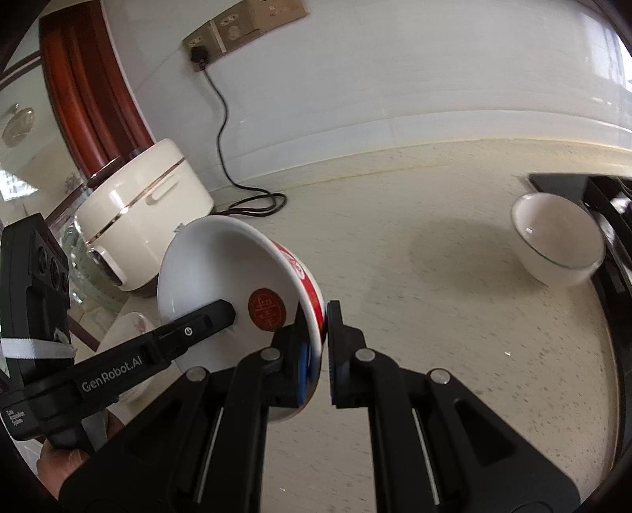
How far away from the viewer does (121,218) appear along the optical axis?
0.271m

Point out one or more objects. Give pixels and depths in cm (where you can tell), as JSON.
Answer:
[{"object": "white tiled wall", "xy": [395, 79], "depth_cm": 29.8}, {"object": "black stove", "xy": [608, 221]}, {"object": "small white bowl", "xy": [556, 244]}, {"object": "red seal", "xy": [267, 309], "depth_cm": 14.6}, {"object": "cream rice cooker", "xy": [142, 221], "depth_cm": 29.9}, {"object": "flowered plate", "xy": [126, 327], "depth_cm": 28.3}]

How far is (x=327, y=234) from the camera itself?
13.10 inches

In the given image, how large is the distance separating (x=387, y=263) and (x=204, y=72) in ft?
1.520

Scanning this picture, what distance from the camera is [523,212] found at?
16.9 centimetres

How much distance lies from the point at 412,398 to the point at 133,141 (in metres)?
0.692

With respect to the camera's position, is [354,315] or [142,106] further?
[142,106]

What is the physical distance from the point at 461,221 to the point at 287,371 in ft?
0.907

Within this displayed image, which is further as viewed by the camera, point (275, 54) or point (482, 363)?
point (275, 54)

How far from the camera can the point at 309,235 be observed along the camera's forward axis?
1.131 feet

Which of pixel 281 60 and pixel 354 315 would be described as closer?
pixel 354 315

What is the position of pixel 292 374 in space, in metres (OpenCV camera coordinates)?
(-0.009, 0.042, 0.074)

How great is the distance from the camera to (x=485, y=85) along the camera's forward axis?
0.826 ft

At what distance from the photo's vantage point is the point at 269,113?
38.9 centimetres

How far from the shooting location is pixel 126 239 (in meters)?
0.283

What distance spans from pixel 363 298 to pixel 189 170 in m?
0.389

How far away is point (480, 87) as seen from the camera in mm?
258

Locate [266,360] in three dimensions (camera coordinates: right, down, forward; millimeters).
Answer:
(-18, 38, 76)
